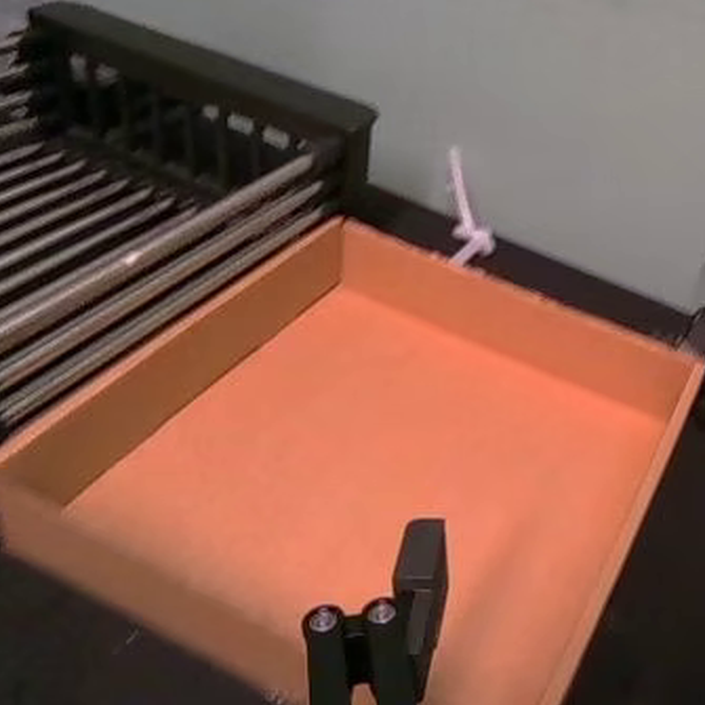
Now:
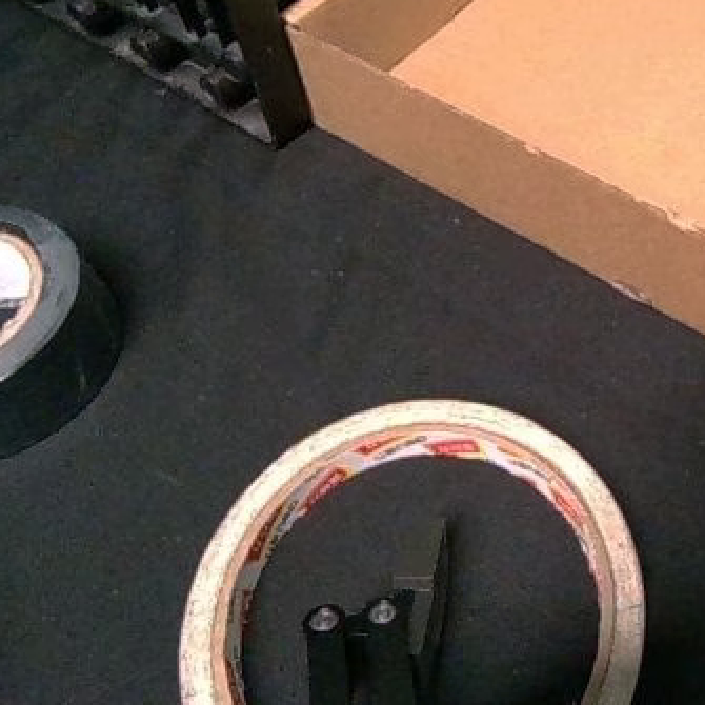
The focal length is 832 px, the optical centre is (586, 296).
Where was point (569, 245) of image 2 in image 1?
[231, 657]
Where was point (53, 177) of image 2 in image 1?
out of view
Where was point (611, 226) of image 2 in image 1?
[262, 646]
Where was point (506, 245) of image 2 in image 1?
[175, 659]
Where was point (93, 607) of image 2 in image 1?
out of view
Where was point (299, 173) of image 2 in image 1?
out of view
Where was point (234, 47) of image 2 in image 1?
out of view
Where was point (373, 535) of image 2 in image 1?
out of view
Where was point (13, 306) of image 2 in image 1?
out of view
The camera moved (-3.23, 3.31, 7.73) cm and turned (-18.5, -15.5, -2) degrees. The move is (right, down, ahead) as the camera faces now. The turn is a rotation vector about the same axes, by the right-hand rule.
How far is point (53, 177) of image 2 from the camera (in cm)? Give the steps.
In image 1: out of view, so can't triangulate
Depth ≈ 24.4 cm
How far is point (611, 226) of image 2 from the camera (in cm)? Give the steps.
In image 1: (262, 646)
Lens distortion: small
Without the rotation = (262, 646) rotated by (18.5, 15.5, 2) degrees = (511, 340)
Parallax in y = 340 - 226 = 114 px
Pixels from centre = 340 - 296 = 44 px
Depth = (focal length * move down - pixels from centre * move ahead) / parallax = (832 * 3.31 - 44 * 7.73) / 114 = (2753.92 - 340.12) / 114 = 2413.8 / 114 = 21.2 cm
